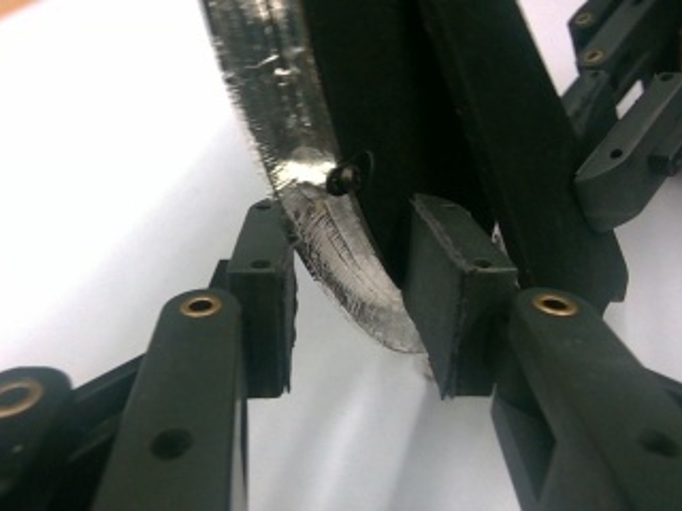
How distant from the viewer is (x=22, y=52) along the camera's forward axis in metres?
0.281

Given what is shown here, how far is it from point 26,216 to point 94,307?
0.206 feet

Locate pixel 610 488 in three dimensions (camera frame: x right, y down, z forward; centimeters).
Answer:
(2.7, 2.4, 4.7)

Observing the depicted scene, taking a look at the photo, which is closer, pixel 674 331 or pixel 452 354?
pixel 452 354

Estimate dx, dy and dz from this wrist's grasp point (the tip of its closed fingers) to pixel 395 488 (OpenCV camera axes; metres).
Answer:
(0.009, 0.060, 0.019)

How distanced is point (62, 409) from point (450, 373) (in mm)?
62

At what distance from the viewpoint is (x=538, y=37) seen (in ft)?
1.046

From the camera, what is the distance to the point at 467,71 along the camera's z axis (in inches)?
3.95

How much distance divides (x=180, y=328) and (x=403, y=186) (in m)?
0.057

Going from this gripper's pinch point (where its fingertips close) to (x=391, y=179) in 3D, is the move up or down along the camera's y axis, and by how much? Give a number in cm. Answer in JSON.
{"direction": "up", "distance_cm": 2.3}

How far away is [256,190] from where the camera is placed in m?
0.207

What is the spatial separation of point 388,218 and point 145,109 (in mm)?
198

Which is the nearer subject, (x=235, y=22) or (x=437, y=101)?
(x=235, y=22)

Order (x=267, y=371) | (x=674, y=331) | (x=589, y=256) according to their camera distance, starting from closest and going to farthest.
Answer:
(x=267, y=371), (x=589, y=256), (x=674, y=331)

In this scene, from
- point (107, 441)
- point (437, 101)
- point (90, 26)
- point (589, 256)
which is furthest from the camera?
point (90, 26)

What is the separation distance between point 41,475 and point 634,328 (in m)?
0.184

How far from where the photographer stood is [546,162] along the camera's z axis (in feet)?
0.421

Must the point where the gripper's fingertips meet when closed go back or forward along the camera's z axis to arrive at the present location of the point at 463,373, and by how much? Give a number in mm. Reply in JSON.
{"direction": "back", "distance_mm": 28}

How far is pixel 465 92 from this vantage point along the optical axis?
0.100 metres

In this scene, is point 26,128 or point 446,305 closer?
point 446,305

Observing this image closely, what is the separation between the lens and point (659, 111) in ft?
0.418

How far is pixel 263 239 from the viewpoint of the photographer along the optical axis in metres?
0.091

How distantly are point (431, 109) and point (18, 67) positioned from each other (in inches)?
11.14

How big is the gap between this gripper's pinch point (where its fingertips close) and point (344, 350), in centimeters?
5.3

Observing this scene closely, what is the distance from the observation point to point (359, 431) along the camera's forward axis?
14.2 cm

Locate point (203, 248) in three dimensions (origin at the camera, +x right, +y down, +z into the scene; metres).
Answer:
(-0.056, -0.003, 0.184)

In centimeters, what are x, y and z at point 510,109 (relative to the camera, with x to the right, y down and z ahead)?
(4.3, -3.7, 12.0)
